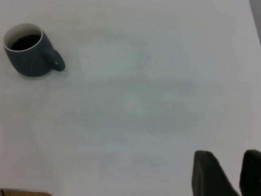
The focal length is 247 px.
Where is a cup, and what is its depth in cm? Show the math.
Location: (29, 55)
Edges: (13, 65), (49, 40)
Apparent size = √((49 - 13)² + (65 - 40)²) = 44 px
True size ≈ 9.6 cm
Depth = focal length × true size / apparent size = 247 × 9.6 / 44 = 53.9 cm
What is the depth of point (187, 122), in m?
0.52
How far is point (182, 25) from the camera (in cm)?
64.9
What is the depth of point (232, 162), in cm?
47.8
